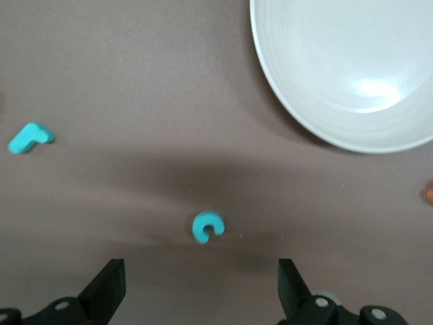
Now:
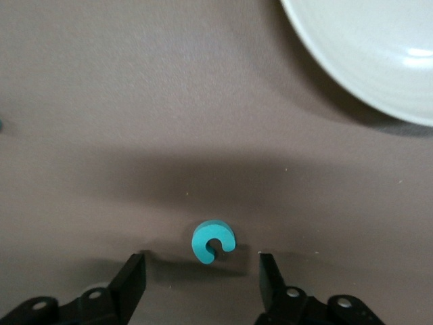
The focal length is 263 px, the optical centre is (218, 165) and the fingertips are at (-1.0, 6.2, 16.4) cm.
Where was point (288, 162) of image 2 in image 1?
[264, 169]
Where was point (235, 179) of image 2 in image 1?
[225, 181]
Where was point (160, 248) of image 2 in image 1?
[167, 232]
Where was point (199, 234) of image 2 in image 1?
[197, 222]
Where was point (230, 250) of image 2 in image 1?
[220, 233]
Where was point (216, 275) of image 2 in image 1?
[210, 252]
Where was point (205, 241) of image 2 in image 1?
[202, 227]
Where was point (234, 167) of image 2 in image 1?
[224, 172]
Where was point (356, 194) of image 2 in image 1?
[312, 194]
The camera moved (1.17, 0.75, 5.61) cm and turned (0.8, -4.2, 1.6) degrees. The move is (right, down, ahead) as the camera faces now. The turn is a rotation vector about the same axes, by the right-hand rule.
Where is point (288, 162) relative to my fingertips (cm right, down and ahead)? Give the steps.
Same point in image 1: (264, 169)
Lens distortion: small
Without the rotation = (264, 169) rotated by (-0.8, 4.2, -1.6) degrees = (284, 171)
Disparity in y = 171 - 162 = 9 px, too small to triangulate
Estimated depth: about 15.3 cm
Right of the camera = (x - centre x) * depth / focal length = (288 - 218) * 15.3 / 263 = 4.1 cm
Down from the camera = (y - centre y) * depth / focal length = (162 - 165) * 15.3 / 263 = -0.2 cm
From the fingertips = (right, down, depth) - fingertips = (4.1, -0.2, 15.3) - (-1.0, 6.2, 16.4) = (5.1, -6.4, -1.1) cm
Would the fingertips close on that exact spot? no
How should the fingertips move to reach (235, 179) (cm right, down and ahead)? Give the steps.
Same point in image 1: (225, 181)
Lens distortion: small, but the parallax is too slight for a reliable depth
Estimated depth: about 15.3 cm
Right of the camera = (x - centre x) * depth / focal length = (235 - 218) * 15.3 / 263 = 1.0 cm
Down from the camera = (y - centre y) * depth / focal length = (179 - 165) * 15.3 / 263 = 0.8 cm
From the fingertips = (right, down, depth) - fingertips = (1.0, 0.8, 15.3) - (-1.0, 6.2, 16.4) = (2.0, -5.4, -1.1) cm
Would the fingertips close on that exact spot? no
